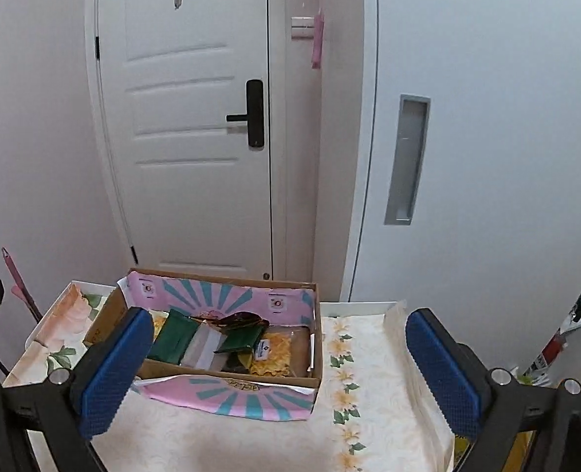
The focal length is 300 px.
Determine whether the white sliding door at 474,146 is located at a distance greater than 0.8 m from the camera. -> No
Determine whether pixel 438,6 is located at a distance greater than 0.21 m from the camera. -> Yes
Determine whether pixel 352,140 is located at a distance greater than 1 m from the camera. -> No
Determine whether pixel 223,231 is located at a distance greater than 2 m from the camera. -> No
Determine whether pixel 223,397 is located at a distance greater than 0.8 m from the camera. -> No
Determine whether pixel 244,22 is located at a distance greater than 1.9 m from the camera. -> No
